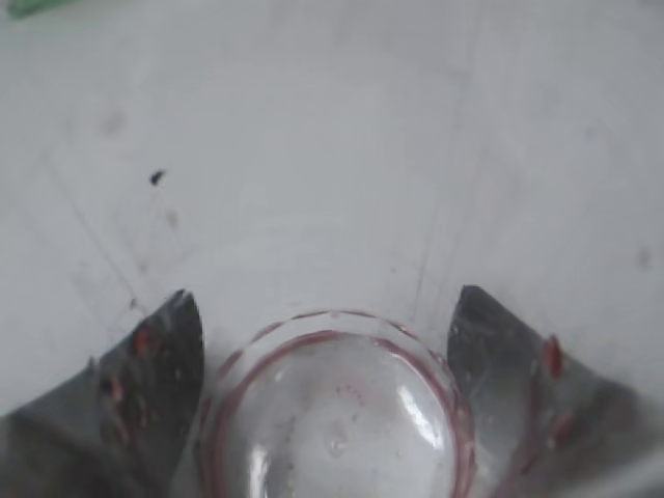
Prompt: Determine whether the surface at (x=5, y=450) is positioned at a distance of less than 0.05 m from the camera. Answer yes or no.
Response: No

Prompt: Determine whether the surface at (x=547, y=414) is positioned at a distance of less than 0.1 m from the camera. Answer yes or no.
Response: Yes

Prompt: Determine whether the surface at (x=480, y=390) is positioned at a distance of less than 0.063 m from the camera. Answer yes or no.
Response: No

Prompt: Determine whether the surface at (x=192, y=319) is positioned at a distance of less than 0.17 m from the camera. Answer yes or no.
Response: Yes

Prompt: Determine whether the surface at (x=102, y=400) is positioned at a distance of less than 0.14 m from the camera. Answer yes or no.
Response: Yes

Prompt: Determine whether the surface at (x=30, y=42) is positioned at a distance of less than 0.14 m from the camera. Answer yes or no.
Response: No

